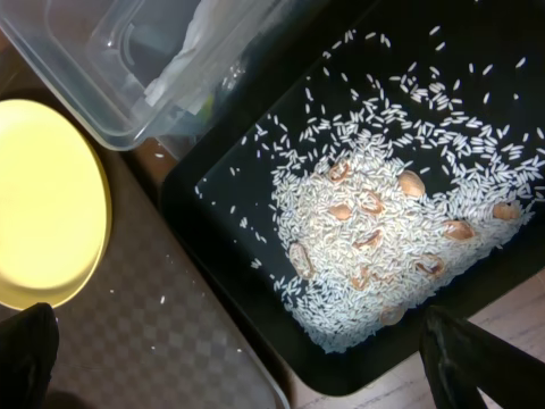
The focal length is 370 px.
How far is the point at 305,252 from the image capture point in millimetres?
269

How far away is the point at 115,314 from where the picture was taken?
30.9 centimetres

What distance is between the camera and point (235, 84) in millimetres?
234

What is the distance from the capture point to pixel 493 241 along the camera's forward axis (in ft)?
0.799

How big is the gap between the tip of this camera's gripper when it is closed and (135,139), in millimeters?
126

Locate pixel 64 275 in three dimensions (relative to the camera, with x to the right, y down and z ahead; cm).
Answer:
(-18.7, 6.4, 31.3)

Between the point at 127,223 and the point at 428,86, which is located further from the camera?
the point at 127,223

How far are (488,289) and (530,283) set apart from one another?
0.105 ft

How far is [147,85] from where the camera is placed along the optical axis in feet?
0.923

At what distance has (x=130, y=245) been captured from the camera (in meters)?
0.299

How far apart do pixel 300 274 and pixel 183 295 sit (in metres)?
0.097

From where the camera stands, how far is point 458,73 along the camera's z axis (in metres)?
0.239

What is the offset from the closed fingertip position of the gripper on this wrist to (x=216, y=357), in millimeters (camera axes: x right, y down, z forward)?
(-35, 88, 198)

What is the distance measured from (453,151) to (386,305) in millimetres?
109

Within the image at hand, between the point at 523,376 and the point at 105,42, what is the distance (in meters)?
0.322

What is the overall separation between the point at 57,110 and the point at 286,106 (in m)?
0.202

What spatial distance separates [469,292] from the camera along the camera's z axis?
24.2 centimetres

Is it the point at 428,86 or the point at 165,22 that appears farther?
the point at 165,22

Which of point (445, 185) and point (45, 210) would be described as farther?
point (45, 210)

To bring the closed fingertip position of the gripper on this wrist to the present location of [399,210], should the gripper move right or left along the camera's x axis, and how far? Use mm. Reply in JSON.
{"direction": "right", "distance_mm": 93}

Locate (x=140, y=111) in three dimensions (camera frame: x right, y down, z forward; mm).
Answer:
(-103, -72, 277)

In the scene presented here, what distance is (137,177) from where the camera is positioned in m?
0.295

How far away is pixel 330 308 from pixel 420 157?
0.393 ft

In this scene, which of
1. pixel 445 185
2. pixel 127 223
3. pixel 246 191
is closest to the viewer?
pixel 445 185

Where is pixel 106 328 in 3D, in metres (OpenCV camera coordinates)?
(-0.147, 0.110, 0.312)

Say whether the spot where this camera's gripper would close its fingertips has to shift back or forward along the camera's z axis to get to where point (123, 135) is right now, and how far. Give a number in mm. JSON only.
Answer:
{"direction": "forward", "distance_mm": 88}

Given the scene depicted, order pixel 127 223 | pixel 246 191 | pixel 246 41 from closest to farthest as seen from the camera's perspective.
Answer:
pixel 246 41
pixel 246 191
pixel 127 223
